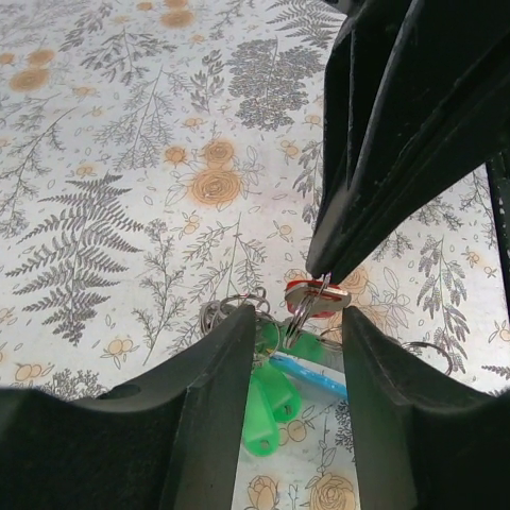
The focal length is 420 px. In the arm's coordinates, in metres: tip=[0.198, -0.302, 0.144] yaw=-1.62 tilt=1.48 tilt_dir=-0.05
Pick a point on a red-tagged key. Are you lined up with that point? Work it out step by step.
Red-tagged key: at (333, 300)
Spot straight below the gripper: (297, 336)
Gap right in the image ~ 0.014 m
Gap up in the image ~ 0.009 m
Image right, in the arm's axes = (cos(yaw), sin(yaw)) = (cos(-1.62), sin(-1.62)) = (-0.049, -0.999)
Image up, in the arm's axes = (-sin(yaw), cos(yaw)) = (0.999, -0.049)
Move = gap right * image right + gap up * image up = 0.014 * (-0.049, -0.999) + 0.009 * (0.999, -0.049) = (0.008, -0.014) m
Target = tip + move = (0.198, -0.302) + (0.008, -0.014) = (0.206, -0.316) m
Length of the move = sqrt(0.008**2 + (-0.014)**2) = 0.016 m
Lined up (within 0.02 m)? 0.016 < 0.02, so yes
